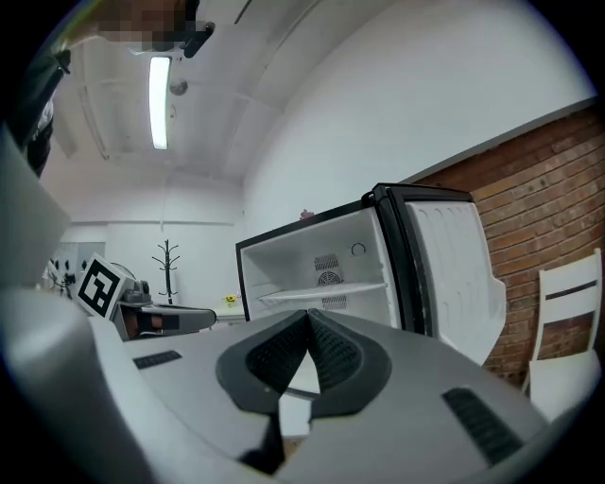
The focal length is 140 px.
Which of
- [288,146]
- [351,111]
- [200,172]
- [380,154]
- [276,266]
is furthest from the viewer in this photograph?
[200,172]

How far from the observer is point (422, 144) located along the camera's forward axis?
0.470 metres

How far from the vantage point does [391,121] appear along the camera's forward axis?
56.0cm

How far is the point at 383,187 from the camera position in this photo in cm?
20.9

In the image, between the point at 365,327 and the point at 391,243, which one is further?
the point at 391,243

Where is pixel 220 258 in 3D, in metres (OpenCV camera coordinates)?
(-1.412, 0.307, 2.215)

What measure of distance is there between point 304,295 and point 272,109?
2.201 meters

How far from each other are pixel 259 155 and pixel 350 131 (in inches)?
69.16

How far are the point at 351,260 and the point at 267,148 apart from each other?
1997 millimetres

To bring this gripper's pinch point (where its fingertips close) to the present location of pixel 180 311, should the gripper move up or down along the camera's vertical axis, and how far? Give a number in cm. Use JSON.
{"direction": "down", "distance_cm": 3.1}

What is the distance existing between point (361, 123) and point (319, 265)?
0.888m

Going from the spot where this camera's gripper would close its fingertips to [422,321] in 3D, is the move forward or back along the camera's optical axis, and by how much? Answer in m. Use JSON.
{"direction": "forward", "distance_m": 0.054}

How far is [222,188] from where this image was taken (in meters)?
2.574

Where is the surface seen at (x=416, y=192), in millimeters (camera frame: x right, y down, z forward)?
(203, -87, 213)

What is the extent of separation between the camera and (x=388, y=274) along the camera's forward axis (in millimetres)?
231

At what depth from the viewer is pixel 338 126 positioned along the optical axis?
84.0cm

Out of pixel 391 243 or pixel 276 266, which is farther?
pixel 276 266

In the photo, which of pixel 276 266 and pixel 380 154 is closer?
pixel 276 266

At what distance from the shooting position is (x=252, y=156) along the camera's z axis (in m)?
2.232

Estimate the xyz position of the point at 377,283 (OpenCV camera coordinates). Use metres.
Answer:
(0.164, 0.095, 0.292)

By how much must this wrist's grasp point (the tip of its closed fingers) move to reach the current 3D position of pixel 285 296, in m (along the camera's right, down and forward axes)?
(-0.042, 0.096, 0.259)

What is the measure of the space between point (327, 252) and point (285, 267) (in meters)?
0.183

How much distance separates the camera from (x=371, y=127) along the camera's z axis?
0.657 metres

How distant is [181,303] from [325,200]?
237.9 centimetres

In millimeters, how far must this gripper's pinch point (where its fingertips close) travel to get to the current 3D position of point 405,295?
188

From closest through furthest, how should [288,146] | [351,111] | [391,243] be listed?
[391,243]
[351,111]
[288,146]

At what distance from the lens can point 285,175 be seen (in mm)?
1414
